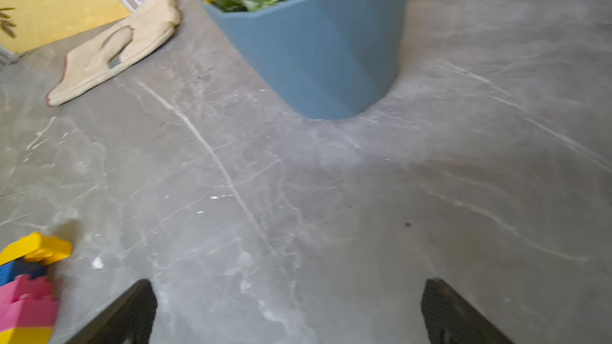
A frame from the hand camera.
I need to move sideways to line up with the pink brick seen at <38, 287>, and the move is 9.2 inches to the left.
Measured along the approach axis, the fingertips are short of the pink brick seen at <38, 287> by 4.4 inches.
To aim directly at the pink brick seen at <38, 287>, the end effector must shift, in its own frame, down.
